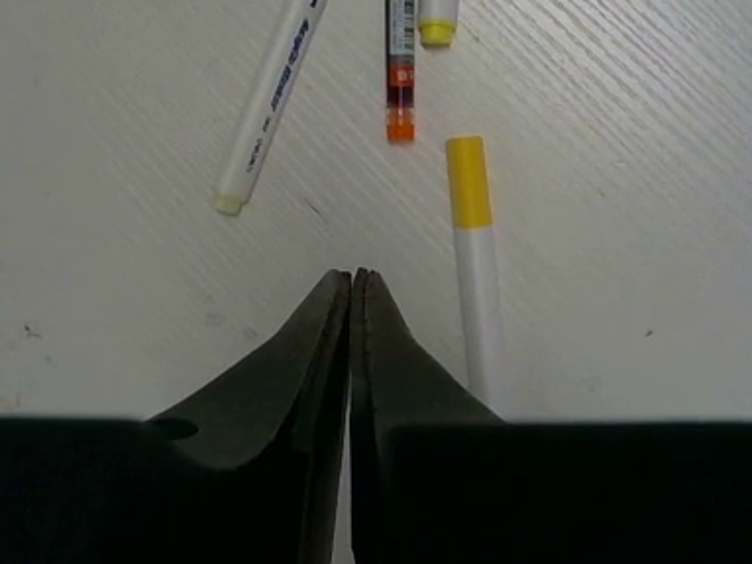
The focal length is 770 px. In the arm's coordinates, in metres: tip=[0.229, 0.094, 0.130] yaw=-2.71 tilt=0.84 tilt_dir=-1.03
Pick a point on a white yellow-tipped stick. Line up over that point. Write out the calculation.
White yellow-tipped stick: at (466, 152)
Going straight down, the gripper lands at: (410, 233)
Gap right in the image ≈ 0.019 m
Gap up in the image ≈ 0.029 m
Image right, in the arm's axes = (cos(yaw), sin(yaw)) = (cos(-2.71), sin(-2.71)) = (-0.908, -0.418)
Image up, in the arm's axes = (-sin(yaw), cos(yaw)) = (0.418, -0.908)
Move = gap right × image right + gap up × image up = 0.019 × (-0.908, -0.418) + 0.029 × (0.418, -0.908) = (-0.005, -0.034) m
Target = tip + move = (0.229, 0.094) + (-0.005, -0.034) = (0.224, 0.060) m
Distance to move = √((-0.005)² + (-0.034)²) = 0.034 m
Lined up before the move (within 0.02 m)? 0.034 ≥ 0.02, so no
